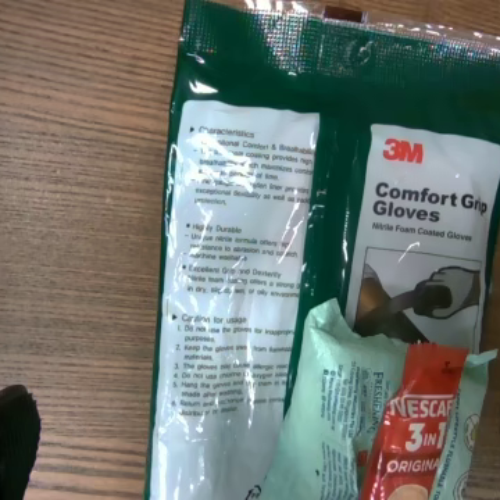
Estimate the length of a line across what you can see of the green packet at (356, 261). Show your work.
Physical size: about 13.0 cm
Opposite edges: (161, 244), (489, 273)
Size in pixels = sqrt((489 - 161)^2 + (273 - 244)^2) = 329 px
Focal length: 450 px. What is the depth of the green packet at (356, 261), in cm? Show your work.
Distance = focal length * physical size / size in pixels = 450 * 13.0 / 329 = 17.8 cm
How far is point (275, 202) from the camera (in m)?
0.167
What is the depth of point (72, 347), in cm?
17.4
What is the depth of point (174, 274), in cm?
16.4
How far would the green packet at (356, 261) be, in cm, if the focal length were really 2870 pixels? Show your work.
Distance = focal length * physical size / size in pixels = 2870 * 13.0 / 329 = 113.4 cm
